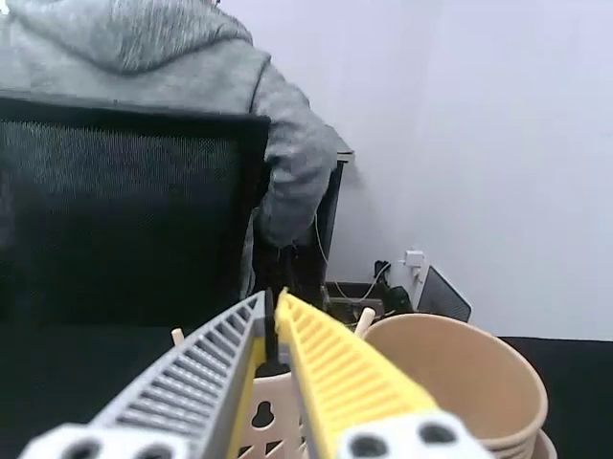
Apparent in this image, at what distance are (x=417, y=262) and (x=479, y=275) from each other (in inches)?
14.92

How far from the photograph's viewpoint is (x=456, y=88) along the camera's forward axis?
131.6 centimetres

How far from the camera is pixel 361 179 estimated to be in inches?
67.71

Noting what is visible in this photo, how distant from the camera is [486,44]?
1171 millimetres

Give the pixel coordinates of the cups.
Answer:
(460, 382)

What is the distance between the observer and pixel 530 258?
41.18 inches

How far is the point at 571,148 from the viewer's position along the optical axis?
0.905 metres

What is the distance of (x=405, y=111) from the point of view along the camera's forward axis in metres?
1.610

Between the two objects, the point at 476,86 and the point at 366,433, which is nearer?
the point at 366,433

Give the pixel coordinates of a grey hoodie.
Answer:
(145, 56)

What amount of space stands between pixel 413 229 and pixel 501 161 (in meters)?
0.548

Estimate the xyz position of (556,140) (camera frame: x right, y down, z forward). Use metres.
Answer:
(0.561, -0.181, 0.941)

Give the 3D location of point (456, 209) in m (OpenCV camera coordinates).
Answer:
(0.496, -0.044, 1.352)

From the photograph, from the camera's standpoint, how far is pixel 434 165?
1457mm

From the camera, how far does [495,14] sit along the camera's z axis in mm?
1126

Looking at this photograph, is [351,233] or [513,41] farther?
[351,233]

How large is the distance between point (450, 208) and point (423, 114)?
0.370 m

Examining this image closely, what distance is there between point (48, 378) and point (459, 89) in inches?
50.14
